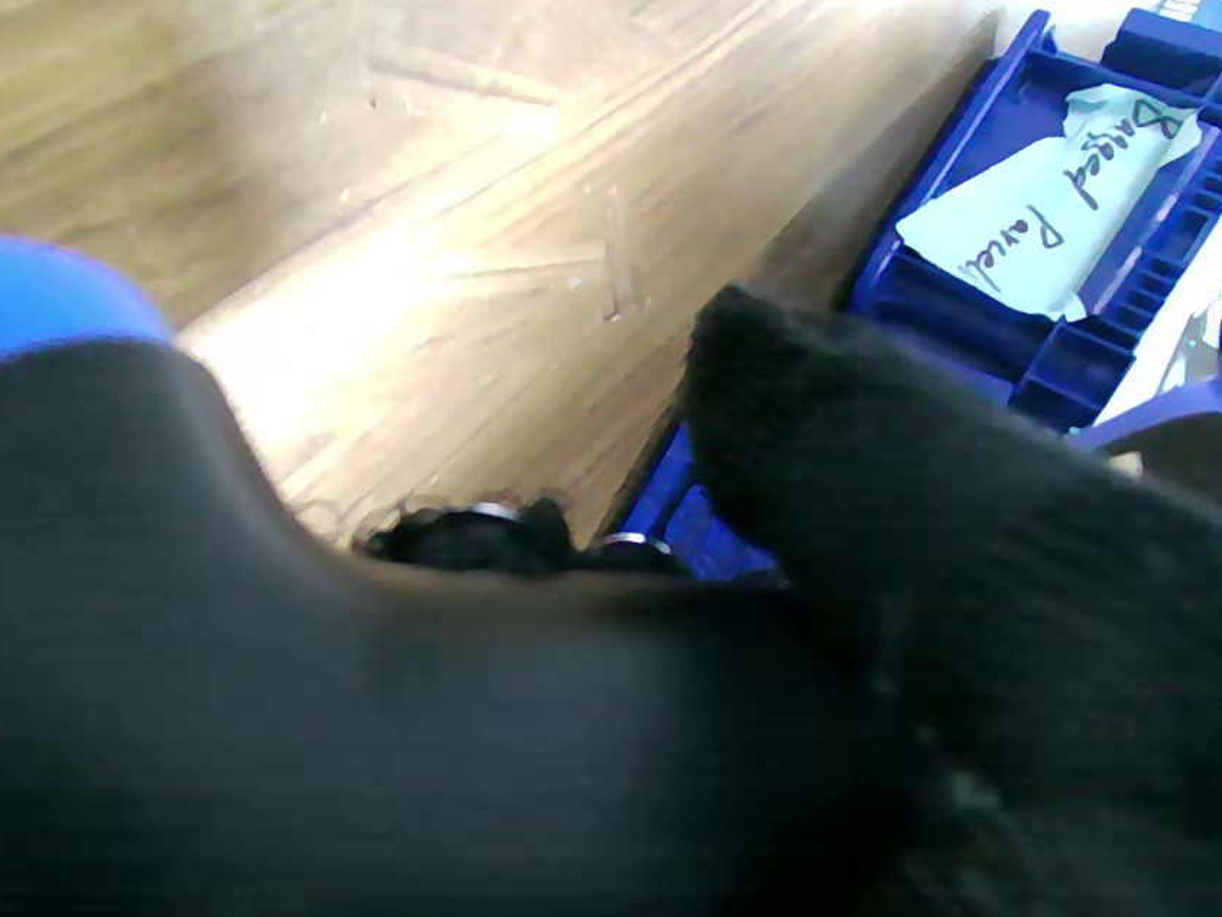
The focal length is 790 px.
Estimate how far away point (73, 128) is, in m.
0.110
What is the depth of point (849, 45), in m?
0.294
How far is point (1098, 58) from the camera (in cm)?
44.4
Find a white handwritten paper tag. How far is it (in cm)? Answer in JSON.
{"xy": [1020, 229], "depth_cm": 40.2}
